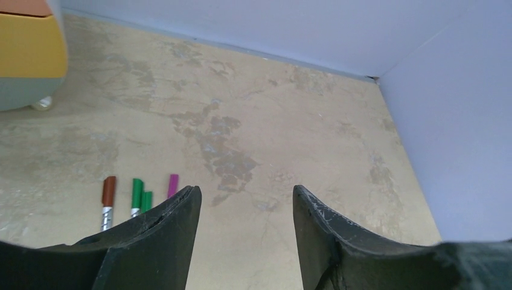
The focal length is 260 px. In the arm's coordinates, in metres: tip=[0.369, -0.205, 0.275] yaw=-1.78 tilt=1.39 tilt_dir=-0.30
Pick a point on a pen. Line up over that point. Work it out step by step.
Pen: at (109, 182)
Where the gripper would land: (166, 252)
Offset right in the image ≈ -0.089 m
Offset up in the image ≈ 0.079 m
Image right, in the arm's axes = (cos(yaw), sin(yaw)) = (cos(-1.78), sin(-1.78)) = (-0.208, -0.978)
Image up, in the arm's axes = (-sin(yaw), cos(yaw)) = (0.978, -0.208)
Move = offset right × image right + offset up × image up = -0.089 × (-0.208, -0.978) + 0.079 × (0.978, -0.208) = (0.096, 0.071) m
Goal = tip + move = (0.369, -0.205) + (0.096, 0.071) = (0.465, -0.134) m
Distance to move = √(0.096² + 0.071²) = 0.119 m
Lined up to begin with (within 0.02 m)? 0.119 ≥ 0.02, so no
